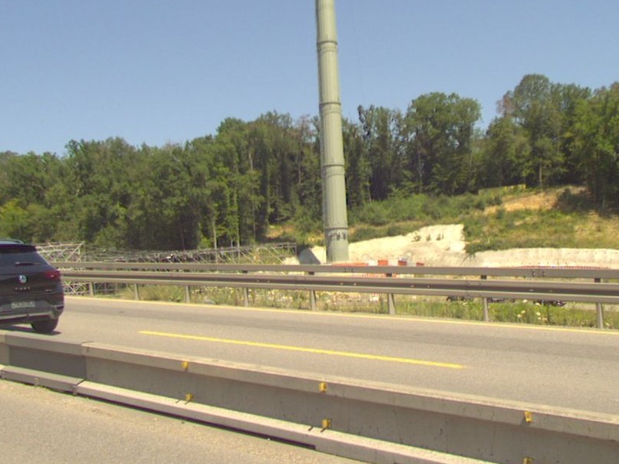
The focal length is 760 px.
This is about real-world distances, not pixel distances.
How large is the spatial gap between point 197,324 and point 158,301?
6.24 m

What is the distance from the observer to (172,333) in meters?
12.3

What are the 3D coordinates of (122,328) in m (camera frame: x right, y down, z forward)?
(-3.18, 1.61, 12.92)

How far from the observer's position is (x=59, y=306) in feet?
34.5

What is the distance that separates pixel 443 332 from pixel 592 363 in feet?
10.4

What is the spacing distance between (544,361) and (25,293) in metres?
6.72

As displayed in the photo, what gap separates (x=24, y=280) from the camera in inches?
401

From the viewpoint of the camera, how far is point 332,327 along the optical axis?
1240 centimetres

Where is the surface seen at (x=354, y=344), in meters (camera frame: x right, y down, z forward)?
(0.62, 1.50, 10.48)

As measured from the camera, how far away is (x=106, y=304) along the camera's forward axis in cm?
1100

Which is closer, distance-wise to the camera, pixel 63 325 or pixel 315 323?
pixel 63 325

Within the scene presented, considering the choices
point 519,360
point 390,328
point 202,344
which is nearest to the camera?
point 519,360

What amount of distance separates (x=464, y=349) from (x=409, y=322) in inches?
120

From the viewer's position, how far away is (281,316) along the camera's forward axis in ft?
47.2

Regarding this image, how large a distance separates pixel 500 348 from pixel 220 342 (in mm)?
3860

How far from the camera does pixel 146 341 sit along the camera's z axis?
36.0 ft

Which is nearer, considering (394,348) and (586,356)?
(586,356)

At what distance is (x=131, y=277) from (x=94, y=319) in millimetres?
8472

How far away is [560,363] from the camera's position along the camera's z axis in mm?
8760

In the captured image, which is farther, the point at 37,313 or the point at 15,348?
the point at 37,313

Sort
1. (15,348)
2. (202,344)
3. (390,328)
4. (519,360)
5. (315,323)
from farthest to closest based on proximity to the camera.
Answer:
1. (315,323)
2. (390,328)
3. (202,344)
4. (519,360)
5. (15,348)

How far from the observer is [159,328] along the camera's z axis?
1306 centimetres

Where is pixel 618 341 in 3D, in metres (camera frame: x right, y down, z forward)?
(4.09, 1.41, 10.13)
